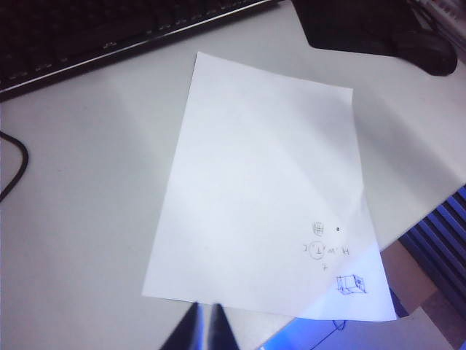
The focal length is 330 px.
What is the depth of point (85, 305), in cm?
24.4
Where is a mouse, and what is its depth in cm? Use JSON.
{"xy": [430, 52], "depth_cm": 50.6}
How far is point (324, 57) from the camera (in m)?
0.48
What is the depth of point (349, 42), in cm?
51.3
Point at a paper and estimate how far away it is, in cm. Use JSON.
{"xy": [262, 189], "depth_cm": 33.5}
